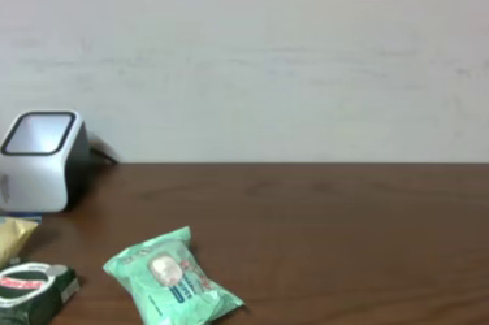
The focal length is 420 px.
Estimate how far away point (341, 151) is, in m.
0.605
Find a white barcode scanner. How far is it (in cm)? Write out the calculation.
Position in the image: (42, 169)
Endpoints: (9, 130), (76, 199)
Size in pixels = √((76 - 9)² + (199 - 130)²) = 96 px
True size ≈ 11.2 cm
Depth = focal length × true size / size in pixels = 420 × 11.2 / 96 = 49.0 cm
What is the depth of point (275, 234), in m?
0.446
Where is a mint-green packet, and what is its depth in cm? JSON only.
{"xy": [180, 299], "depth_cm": 31.4}
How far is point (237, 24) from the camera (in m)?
0.518
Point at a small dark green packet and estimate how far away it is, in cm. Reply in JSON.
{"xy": [16, 302], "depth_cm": 31.8}
